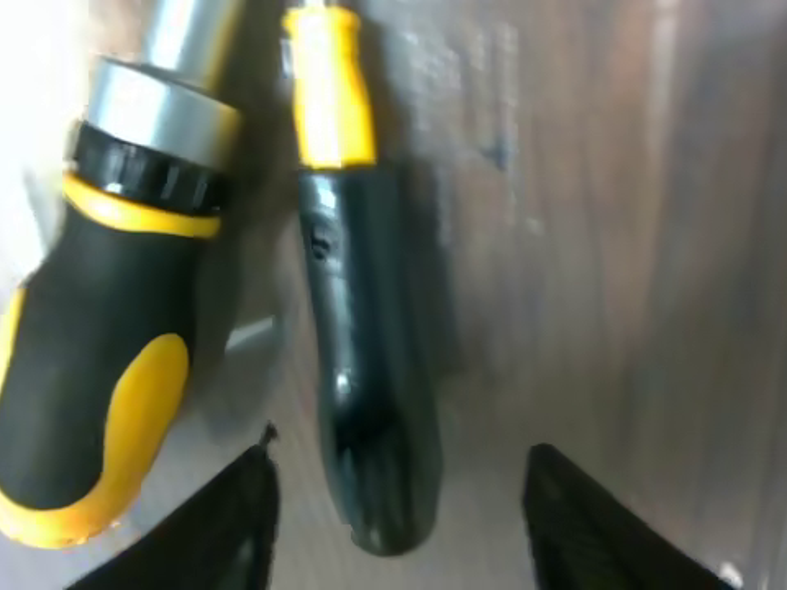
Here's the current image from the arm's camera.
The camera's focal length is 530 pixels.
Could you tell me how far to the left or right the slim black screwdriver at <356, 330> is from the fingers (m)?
left by 0.007 metres
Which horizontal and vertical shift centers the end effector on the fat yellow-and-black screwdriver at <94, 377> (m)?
left by 0.047 metres and up by 0.025 metres
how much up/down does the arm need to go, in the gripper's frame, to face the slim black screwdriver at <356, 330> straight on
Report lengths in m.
up by 0.028 metres
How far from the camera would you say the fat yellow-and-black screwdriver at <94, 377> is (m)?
approximately 0.081 metres
